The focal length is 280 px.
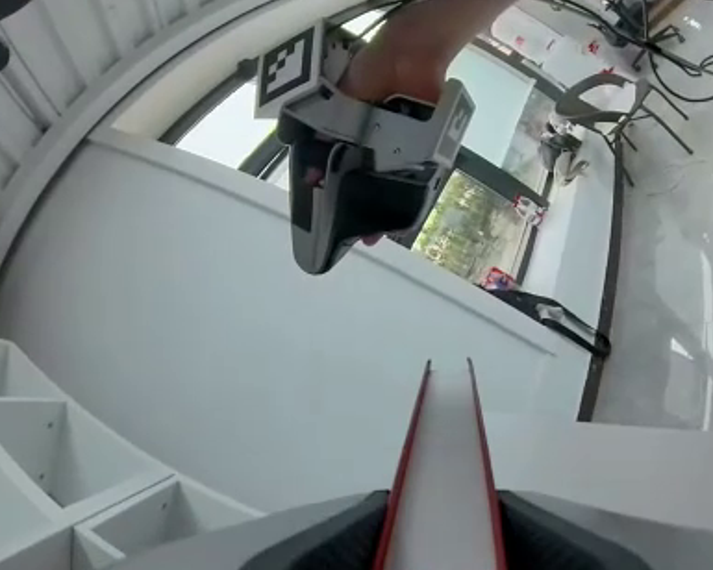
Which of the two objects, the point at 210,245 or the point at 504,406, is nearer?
the point at 504,406

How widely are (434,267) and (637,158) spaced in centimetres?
183.1

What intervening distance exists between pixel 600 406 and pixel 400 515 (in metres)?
1.295

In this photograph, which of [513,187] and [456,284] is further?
[513,187]

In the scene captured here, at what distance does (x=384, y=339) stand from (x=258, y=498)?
67.0 centimetres

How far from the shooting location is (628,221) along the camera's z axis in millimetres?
1167

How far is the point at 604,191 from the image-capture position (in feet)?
4.253

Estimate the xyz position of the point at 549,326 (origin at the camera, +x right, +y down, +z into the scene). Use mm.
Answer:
(786, 145, 963)

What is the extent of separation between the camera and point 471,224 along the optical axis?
1530 mm

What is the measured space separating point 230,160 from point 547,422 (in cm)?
183.5

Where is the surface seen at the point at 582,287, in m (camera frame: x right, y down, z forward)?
(1.027, -0.038, 1.031)

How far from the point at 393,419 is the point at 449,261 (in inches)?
35.76

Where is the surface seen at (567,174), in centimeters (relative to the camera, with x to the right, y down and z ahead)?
(123.5, -76.8, 141.6)

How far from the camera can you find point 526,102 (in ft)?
6.988

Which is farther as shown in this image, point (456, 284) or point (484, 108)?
point (484, 108)

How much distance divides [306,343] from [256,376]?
0.192 meters

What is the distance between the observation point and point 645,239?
3.251 ft

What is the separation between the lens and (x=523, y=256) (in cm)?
142.7

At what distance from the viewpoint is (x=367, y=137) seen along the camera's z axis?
0.192 metres

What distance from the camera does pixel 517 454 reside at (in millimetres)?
293

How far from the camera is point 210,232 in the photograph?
105.1 cm

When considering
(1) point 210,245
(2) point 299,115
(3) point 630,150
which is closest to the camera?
(2) point 299,115

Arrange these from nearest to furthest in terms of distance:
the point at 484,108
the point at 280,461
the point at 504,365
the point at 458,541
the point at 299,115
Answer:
the point at 458,541, the point at 299,115, the point at 280,461, the point at 504,365, the point at 484,108
